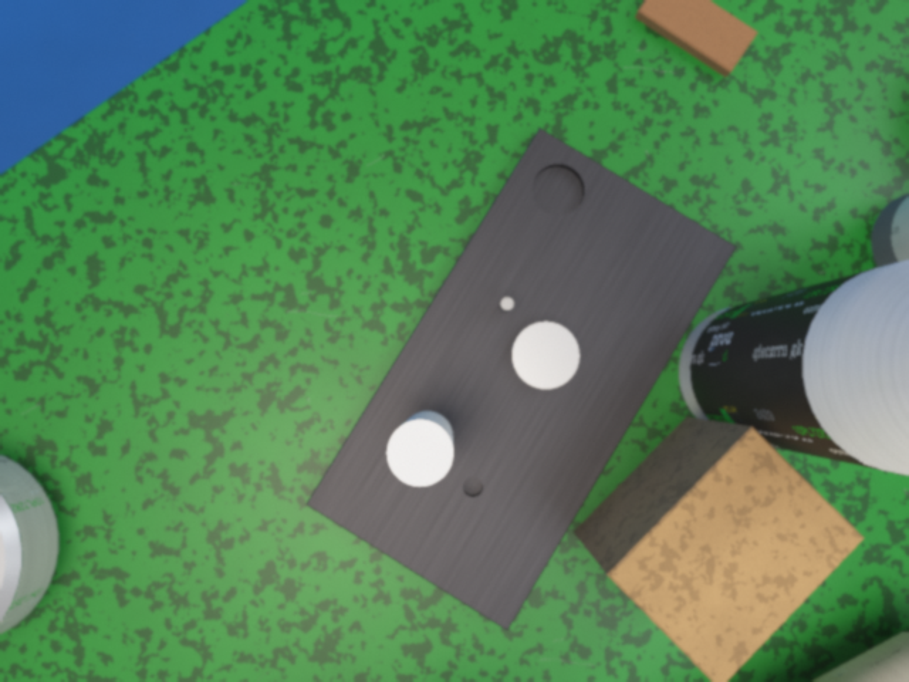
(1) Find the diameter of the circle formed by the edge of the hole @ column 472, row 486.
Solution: Approximately 1 centimeter
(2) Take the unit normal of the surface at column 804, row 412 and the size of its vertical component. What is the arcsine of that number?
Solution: Approximately 0°
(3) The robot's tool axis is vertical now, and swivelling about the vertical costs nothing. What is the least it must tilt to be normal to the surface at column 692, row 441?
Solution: Approximately 90°
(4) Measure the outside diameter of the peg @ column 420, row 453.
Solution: Approximately 2 centimeters
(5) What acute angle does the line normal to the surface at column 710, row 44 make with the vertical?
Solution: Approximately 1°
